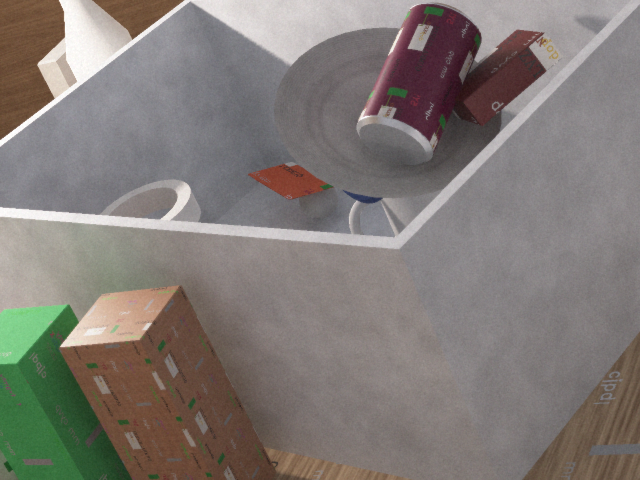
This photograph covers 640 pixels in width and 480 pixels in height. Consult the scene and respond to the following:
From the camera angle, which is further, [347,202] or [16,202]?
[347,202]

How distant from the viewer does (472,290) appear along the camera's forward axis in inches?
42.75

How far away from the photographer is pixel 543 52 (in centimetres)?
125.6

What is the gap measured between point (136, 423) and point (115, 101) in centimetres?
49.9

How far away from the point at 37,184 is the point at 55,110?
0.246 feet

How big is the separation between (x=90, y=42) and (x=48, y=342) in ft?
2.02

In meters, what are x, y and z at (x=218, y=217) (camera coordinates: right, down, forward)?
(-0.110, -0.024, 1.703)

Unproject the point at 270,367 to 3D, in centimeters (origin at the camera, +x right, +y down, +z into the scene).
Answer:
(-3.8, 9.9, 122.0)

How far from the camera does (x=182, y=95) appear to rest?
5.437 feet

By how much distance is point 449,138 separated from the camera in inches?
51.67

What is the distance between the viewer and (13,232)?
4.430ft

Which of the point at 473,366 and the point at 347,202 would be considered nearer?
the point at 473,366

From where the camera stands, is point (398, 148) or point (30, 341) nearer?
point (30, 341)

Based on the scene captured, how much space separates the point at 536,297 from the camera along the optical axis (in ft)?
3.74

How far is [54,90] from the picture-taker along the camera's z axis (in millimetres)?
3691

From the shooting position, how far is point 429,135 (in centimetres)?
124.6

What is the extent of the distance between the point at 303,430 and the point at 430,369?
19.1 centimetres
